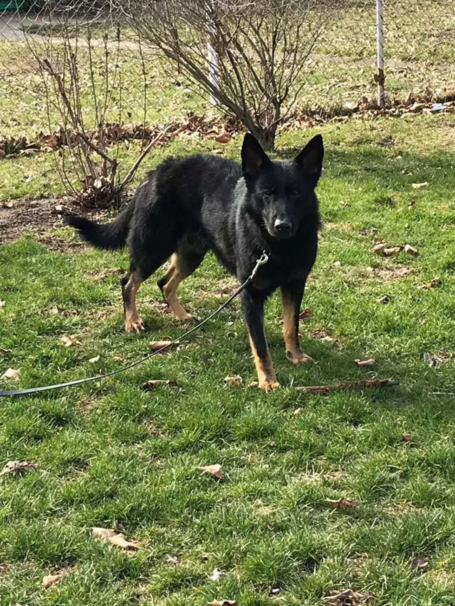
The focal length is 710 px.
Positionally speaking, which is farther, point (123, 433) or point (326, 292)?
point (326, 292)

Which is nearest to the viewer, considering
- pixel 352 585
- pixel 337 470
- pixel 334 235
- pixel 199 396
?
pixel 352 585

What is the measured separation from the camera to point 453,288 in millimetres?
5574

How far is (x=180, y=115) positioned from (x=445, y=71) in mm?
4763

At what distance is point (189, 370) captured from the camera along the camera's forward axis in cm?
485

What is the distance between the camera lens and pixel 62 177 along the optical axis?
8.40 meters

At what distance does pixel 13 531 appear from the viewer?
3.30m

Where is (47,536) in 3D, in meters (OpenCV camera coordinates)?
(-0.83, 1.07, 3.27)

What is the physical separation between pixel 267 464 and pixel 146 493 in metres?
0.67

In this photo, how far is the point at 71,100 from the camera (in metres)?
9.34

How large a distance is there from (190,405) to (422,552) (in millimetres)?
1746

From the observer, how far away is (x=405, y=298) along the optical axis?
18.1 feet

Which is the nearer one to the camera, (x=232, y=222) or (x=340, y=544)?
(x=340, y=544)

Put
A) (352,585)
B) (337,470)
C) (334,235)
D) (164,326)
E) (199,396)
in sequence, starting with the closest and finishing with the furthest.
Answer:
(352,585)
(337,470)
(199,396)
(164,326)
(334,235)

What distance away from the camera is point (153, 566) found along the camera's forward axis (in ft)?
10.1

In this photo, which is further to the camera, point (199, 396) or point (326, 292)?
point (326, 292)

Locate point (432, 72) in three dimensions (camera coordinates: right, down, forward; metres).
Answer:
(3.62, -4.09, 12.59)

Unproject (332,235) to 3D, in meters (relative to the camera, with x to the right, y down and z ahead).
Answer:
(1.01, -0.65, 6.85)

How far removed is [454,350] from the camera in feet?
15.8

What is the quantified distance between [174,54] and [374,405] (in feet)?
20.2

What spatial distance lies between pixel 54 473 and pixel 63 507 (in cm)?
31

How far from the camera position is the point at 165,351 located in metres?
5.14

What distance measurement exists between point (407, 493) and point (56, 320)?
10.4 feet
